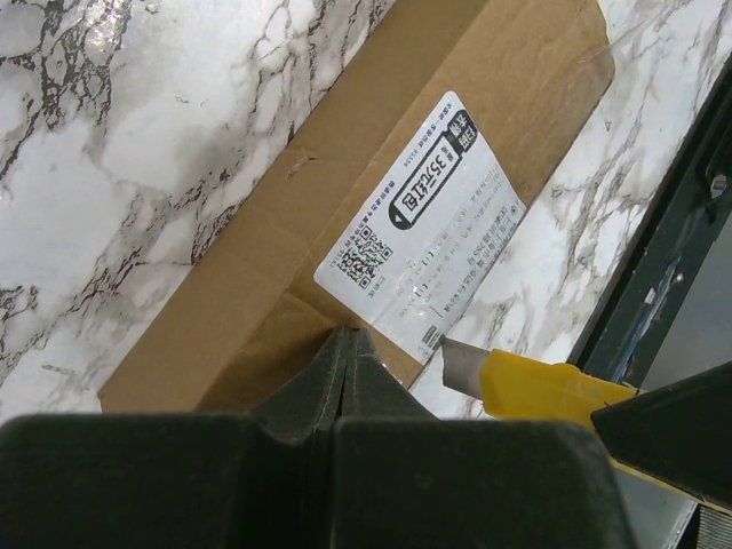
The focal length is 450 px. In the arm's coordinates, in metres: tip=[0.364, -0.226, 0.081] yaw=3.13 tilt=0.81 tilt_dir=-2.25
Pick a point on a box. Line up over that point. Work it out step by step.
Box: pixel (455, 85)
Where the gripper would land: (272, 288)
Offset right in the picture ≈ 0.038 m
Offset up in the picture ≈ 0.080 m
Picture right, in the arm's axes = (cos(yaw), sin(yaw)) = (cos(3.13), sin(3.13)) = (-1.000, 0.012)
Picture up, in the arm's axes = (-sin(yaw), cos(yaw)) = (-0.012, -1.000)
Move = offset right · picture right + offset up · picture up = 0.038 · (-1.000, 0.012) + 0.080 · (-0.012, -1.000) = (-0.039, -0.080) m
New position = tip + move = (0.364, -0.226) + (-0.039, -0.080) = (0.325, -0.306) m
Distance to move = √((-0.039)² + (-0.080)²) = 0.089 m
Lined up before moving (within 0.02 m)? 0.089 ≥ 0.02, so no
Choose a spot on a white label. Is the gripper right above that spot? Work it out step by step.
White label: pixel (407, 265)
Where the gripper would land: (272, 288)
Offset right in the picture ≈ 0.022 m
Offset up in the picture ≈ 0.022 m
Picture right, in the arm's axes = (cos(yaw), sin(yaw)) = (cos(3.13), sin(3.13)) = (-1.000, 0.012)
Picture up, in the arm's axes = (-sin(yaw), cos(yaw)) = (-0.012, -1.000)
Move = offset right · picture right + offset up · picture up = 0.022 · (-1.000, 0.012) + 0.022 · (-0.012, -1.000) = (-0.022, -0.022) m
New position = tip + move = (0.364, -0.226) + (-0.022, -0.022) = (0.342, -0.248) m
Distance to move = √((-0.022)² + (-0.022)²) = 0.031 m
Lined up (within 0.02 m)? 0.031 ≥ 0.02, so no
